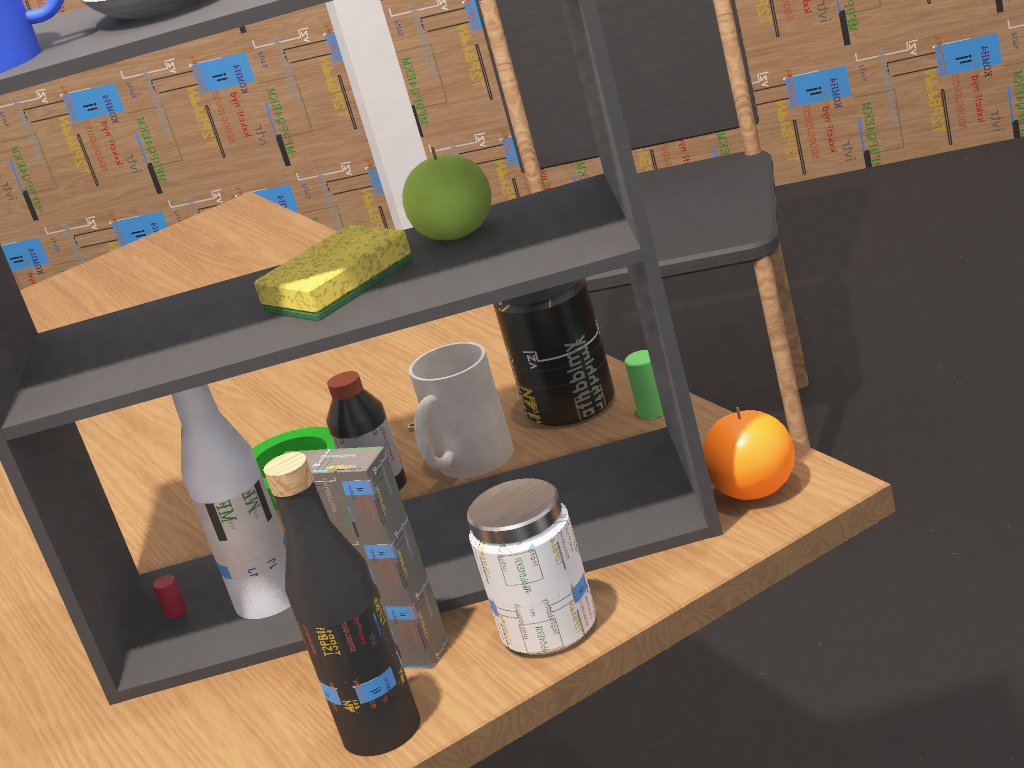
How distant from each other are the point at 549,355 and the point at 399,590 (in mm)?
360

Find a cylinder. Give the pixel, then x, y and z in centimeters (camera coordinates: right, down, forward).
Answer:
[643,385], at (12.0, 0.1, 156.5)

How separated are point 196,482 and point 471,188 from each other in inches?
12.67

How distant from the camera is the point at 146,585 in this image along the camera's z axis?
1527 mm

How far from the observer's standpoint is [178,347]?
1.33m

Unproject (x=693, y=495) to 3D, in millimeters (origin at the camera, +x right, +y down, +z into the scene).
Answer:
(151, 93, 1424)

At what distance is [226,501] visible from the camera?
1.38m

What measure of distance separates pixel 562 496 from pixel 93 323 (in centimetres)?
42.2

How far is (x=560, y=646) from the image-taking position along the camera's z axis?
4.219ft

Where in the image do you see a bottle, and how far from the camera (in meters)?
[232, 506], 1.380 meters

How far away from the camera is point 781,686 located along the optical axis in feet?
7.82

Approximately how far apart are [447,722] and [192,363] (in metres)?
0.33

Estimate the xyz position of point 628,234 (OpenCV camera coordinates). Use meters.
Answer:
(0.088, -0.113, 1.300)

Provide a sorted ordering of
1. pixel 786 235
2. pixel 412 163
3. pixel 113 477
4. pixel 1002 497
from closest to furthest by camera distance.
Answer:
pixel 113 477
pixel 1002 497
pixel 786 235
pixel 412 163

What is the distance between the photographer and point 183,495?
5.547 feet

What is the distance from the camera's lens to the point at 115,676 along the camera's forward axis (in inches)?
54.71

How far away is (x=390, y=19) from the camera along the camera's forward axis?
12.928 feet

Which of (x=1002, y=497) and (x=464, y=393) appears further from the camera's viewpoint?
(x=1002, y=497)

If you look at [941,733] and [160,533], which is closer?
[160,533]
